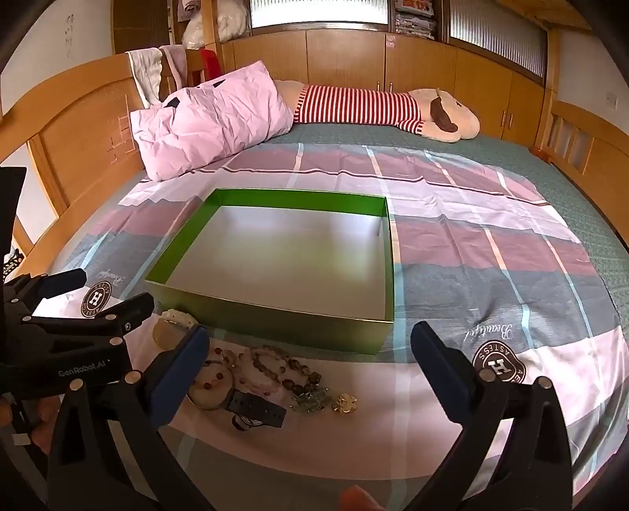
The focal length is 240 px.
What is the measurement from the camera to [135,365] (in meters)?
0.224

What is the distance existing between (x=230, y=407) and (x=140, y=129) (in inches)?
30.19

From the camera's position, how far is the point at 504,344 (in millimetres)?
221

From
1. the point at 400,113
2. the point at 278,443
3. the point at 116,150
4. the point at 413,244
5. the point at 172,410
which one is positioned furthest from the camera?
the point at 400,113

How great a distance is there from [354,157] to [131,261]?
581mm

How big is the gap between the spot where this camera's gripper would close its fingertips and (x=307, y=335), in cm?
10.9

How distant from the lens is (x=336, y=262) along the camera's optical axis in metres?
0.337

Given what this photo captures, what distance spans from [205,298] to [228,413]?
0.398 feet

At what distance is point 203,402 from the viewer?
20.3 cm

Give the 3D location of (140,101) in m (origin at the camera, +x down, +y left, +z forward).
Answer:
(-0.512, 0.559, 0.526)

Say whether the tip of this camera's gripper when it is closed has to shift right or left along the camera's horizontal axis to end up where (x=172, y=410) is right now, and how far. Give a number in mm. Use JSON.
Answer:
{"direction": "left", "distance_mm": 51}

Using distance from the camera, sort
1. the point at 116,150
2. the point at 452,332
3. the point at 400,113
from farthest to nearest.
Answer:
the point at 400,113 → the point at 116,150 → the point at 452,332

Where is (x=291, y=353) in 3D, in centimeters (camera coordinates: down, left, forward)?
(10.5, 2.1, 24.6)

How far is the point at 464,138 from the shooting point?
78.0 centimetres

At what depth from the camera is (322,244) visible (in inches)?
14.38

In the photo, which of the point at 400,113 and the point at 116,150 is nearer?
the point at 116,150

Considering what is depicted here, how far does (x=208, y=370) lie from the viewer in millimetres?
230

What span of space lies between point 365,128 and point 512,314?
0.835 meters

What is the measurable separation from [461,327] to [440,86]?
4.012 ft

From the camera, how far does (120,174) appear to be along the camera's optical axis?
0.539 meters

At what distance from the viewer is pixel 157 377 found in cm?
6.3

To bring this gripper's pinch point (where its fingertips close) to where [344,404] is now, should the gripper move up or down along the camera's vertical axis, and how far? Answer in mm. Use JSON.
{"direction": "down", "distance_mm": 106}

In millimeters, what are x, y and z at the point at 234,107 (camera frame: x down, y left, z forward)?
(-471, 239, 638)

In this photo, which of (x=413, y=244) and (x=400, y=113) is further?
(x=400, y=113)

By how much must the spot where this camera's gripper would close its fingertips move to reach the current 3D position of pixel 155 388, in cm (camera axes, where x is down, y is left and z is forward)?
(0.7, 5.2, -7.1)

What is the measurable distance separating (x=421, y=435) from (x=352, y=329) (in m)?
0.136

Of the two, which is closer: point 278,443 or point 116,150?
point 278,443
